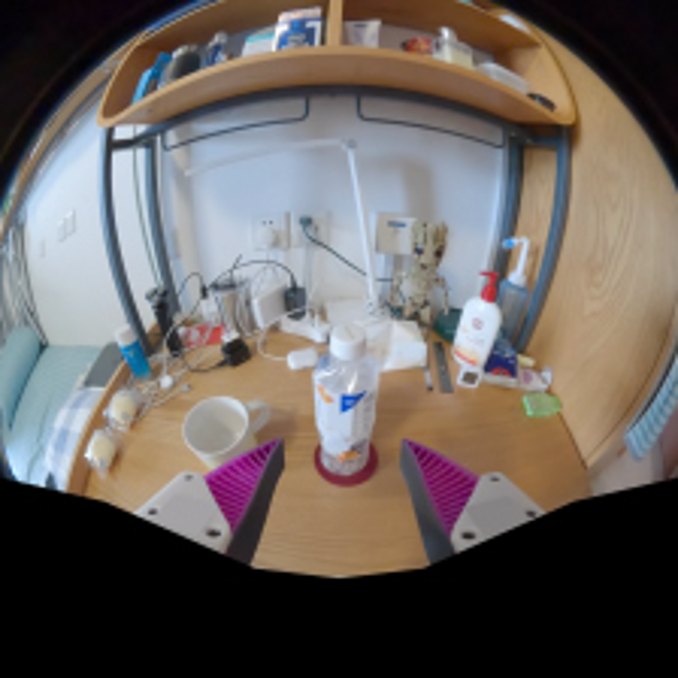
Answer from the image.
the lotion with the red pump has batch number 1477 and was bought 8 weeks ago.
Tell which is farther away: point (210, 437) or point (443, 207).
Point (443, 207).
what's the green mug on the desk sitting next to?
the mug is actually white, not green, and it's next to a clear plastic bottle.
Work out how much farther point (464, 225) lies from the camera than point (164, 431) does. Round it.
8 inches.
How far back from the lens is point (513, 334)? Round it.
19 inches.
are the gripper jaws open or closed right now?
they're open, with a gap between them.
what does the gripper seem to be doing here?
it seems to be lining up to grab the clear plastic bottle between its jaws.
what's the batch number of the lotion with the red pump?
its batch number is 1477.
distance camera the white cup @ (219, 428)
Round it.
13 inches.
